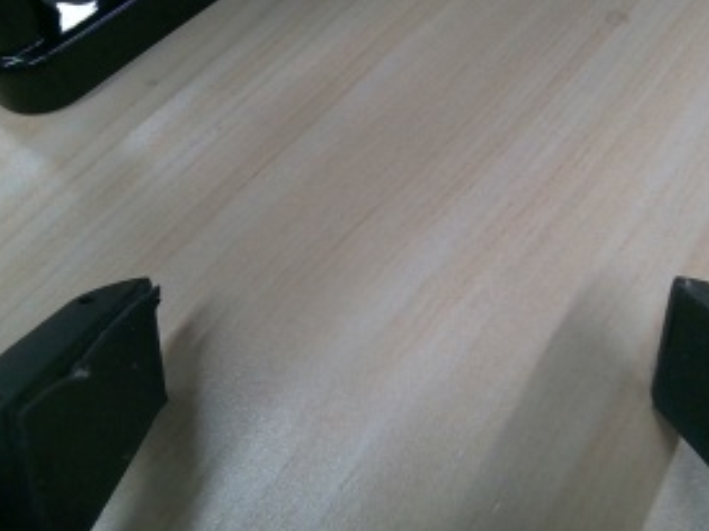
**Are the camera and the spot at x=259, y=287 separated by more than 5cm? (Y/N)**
Y

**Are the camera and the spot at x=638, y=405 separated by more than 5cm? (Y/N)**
Y

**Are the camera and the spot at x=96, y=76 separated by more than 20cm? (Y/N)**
N

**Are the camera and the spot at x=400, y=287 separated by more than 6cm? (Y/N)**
Y

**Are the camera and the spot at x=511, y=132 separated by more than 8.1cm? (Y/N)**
Y

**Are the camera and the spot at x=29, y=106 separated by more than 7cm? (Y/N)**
Y

